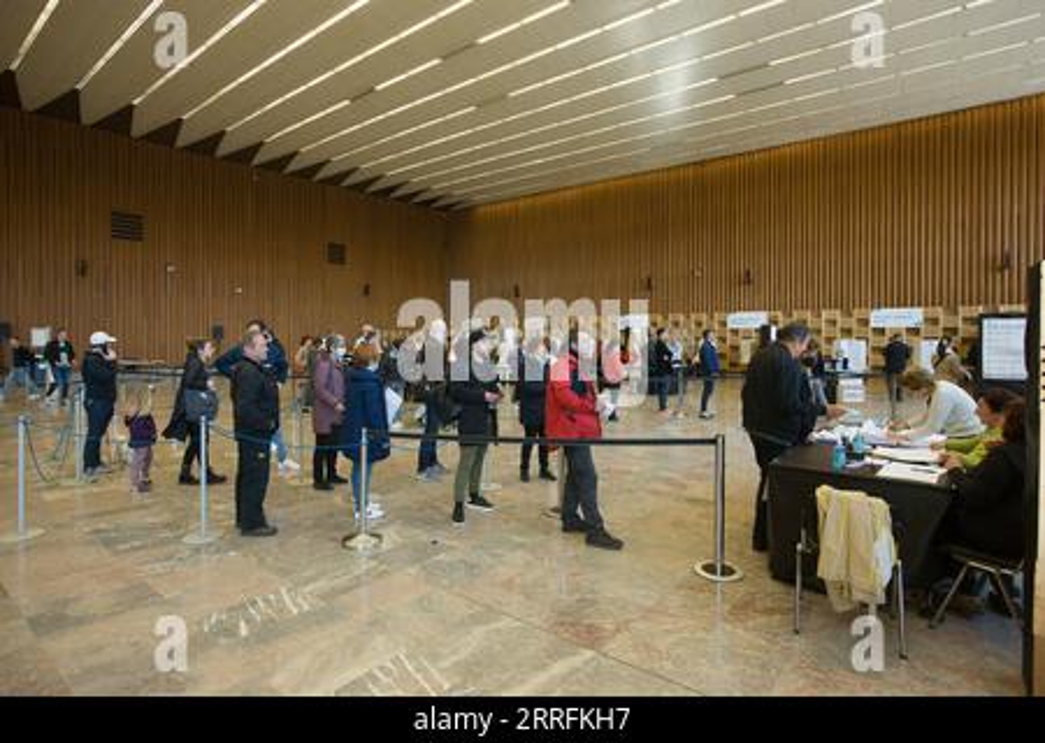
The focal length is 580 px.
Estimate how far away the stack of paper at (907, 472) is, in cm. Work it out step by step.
Endpoints: (880, 467), (941, 475)
Real span ~ 34.3 cm
Apparent span = sqrt((941 - 880)**2 + (475 - 467)**2) = 62 px
Depth = focal length * real span / apparent span = 580 * 34.3 / 62 = 320.9 cm
